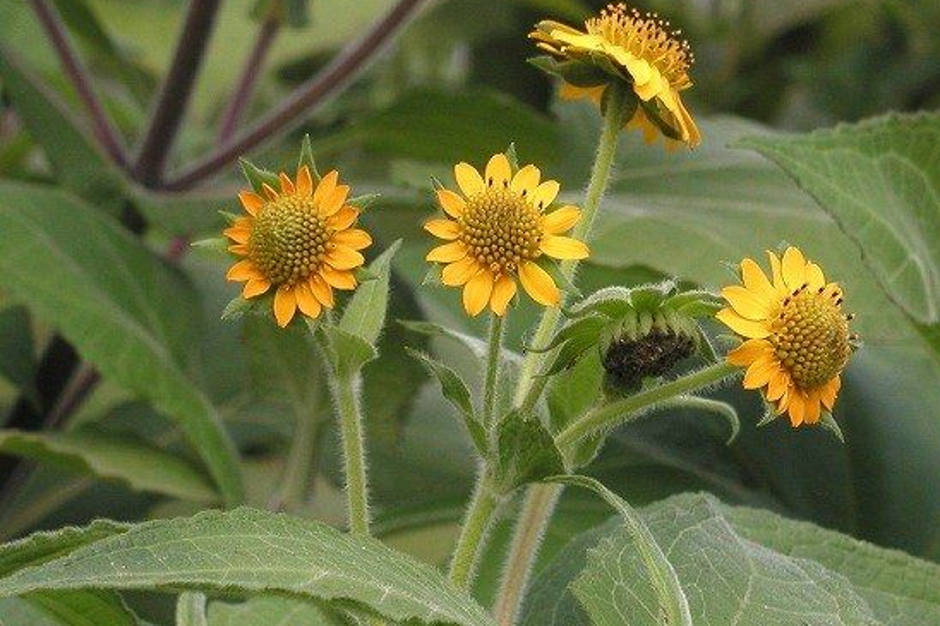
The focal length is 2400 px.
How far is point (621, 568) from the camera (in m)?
0.42
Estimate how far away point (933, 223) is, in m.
0.55
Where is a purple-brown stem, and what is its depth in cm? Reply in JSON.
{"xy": [247, 81], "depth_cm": 72.8}
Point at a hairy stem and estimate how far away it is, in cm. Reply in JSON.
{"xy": [467, 535], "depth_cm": 40.4}
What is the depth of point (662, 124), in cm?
42.6
